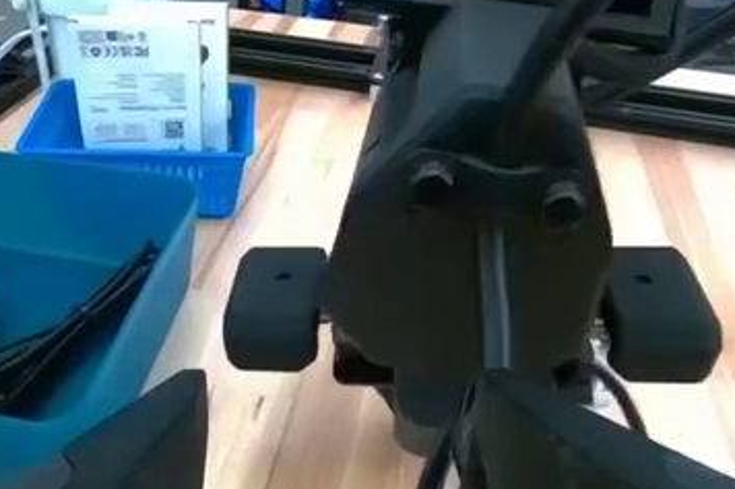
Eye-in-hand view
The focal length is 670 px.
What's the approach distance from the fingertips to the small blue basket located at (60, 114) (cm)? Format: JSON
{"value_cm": 40.7}
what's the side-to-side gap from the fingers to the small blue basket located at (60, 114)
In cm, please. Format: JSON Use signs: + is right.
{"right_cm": -17.8}
